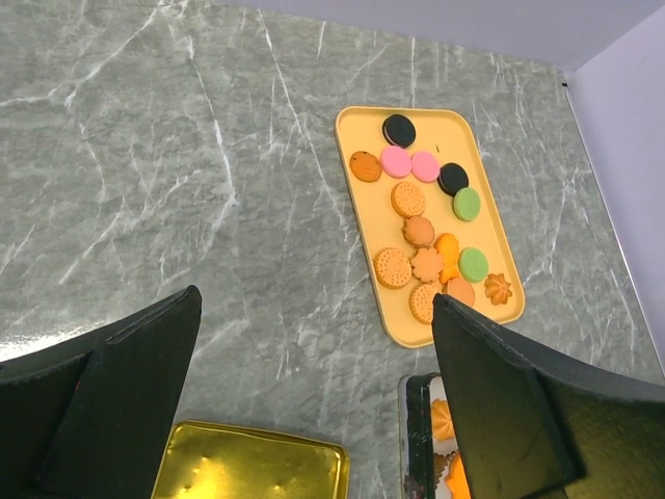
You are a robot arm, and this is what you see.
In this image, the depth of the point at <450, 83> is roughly 25 in.
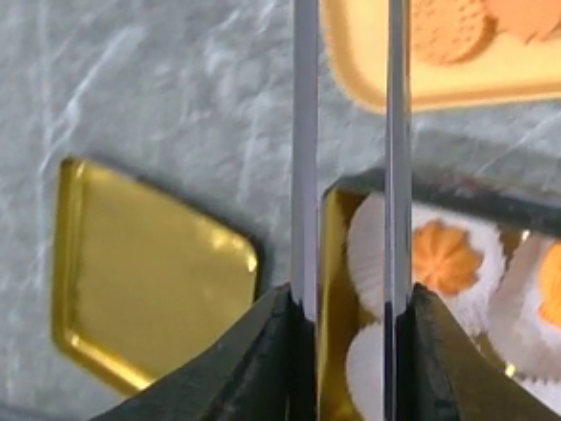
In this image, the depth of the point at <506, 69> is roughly 14 in.
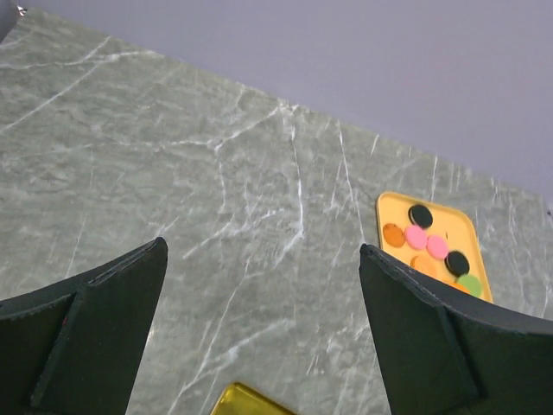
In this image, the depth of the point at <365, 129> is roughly 27 in.
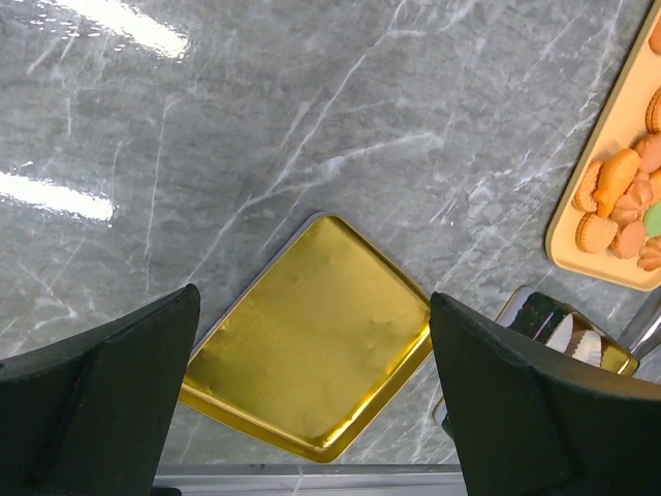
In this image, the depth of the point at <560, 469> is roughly 3 in.
